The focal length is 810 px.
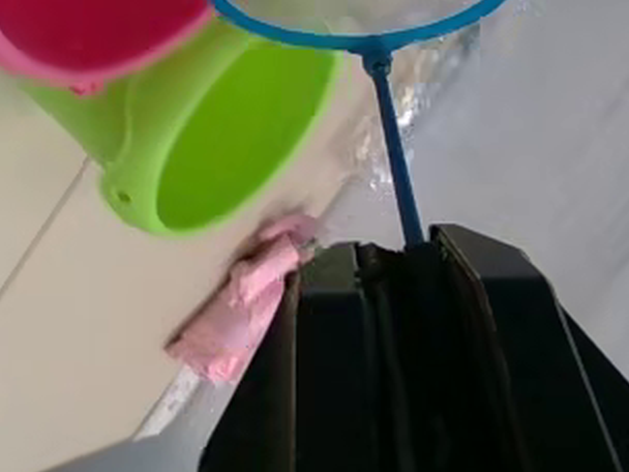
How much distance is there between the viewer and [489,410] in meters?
0.065

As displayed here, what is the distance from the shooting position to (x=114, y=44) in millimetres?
210

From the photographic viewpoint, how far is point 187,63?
0.787 ft

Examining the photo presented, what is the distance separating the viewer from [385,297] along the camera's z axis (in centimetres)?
7.9

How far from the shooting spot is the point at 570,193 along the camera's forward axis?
2.475 feet

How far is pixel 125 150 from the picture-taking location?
26.3 cm

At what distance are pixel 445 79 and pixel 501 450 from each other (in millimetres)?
751

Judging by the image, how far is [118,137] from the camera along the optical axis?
0.263 metres

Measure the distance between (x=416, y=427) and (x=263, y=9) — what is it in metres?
0.142

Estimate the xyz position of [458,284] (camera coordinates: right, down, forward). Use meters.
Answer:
(0.014, 0.005, 0.078)

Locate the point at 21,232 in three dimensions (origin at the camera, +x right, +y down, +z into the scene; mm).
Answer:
(-145, -2, 409)

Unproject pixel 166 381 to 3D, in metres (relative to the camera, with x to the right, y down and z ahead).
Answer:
(-0.137, 0.136, 0.770)

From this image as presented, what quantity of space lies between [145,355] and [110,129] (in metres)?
0.447

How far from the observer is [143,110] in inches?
9.88

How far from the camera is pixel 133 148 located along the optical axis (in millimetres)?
260
